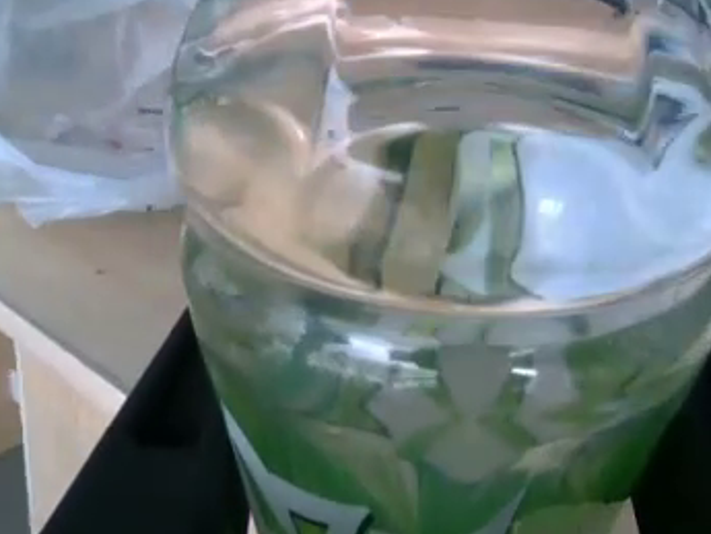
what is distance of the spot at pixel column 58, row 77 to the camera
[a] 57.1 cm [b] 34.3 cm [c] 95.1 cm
[a]
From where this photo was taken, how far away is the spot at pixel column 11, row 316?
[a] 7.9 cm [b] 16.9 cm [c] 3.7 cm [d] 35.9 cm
[d]
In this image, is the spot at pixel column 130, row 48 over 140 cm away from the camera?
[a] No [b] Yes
[a]
